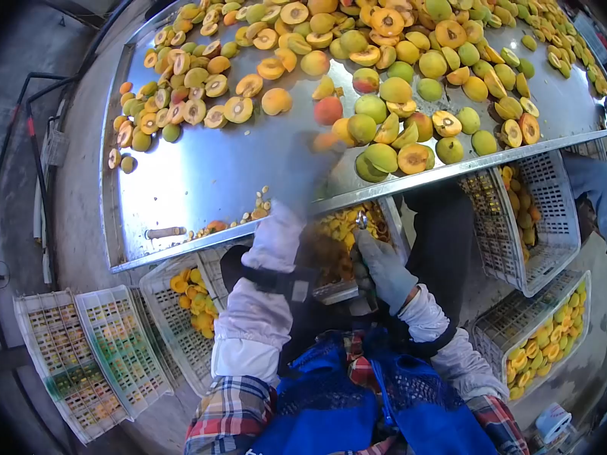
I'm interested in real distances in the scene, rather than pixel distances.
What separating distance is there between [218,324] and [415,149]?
0.401m

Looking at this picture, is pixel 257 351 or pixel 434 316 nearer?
pixel 257 351

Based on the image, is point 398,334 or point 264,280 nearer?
point 264,280

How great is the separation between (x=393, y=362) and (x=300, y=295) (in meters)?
0.165

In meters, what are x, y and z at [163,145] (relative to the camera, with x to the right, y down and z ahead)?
(-0.391, -0.226, 0.532)

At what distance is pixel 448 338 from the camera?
27.3cm

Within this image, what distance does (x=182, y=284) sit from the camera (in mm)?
848

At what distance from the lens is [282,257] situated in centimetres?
32.1

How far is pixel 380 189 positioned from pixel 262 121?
28.7cm

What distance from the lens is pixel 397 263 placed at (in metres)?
0.332

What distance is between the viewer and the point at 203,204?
1.625ft

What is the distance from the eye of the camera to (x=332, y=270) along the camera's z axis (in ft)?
2.169

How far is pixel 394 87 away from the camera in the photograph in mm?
350

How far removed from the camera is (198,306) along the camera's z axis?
2.700 feet

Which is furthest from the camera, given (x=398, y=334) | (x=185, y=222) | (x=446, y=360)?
(x=185, y=222)

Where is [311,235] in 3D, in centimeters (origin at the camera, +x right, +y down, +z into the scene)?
(2.2, 2.1, 66.5)

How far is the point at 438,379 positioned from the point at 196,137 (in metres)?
0.675

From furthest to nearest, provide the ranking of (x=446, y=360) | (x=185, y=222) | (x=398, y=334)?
(x=185, y=222) → (x=398, y=334) → (x=446, y=360)

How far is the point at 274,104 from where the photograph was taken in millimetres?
417

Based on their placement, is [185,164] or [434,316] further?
[185,164]

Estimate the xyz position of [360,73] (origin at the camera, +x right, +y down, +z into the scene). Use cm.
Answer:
(11.0, -30.4, 37.7)

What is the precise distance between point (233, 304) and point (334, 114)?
1.201 feet

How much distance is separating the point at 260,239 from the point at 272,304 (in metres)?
0.094
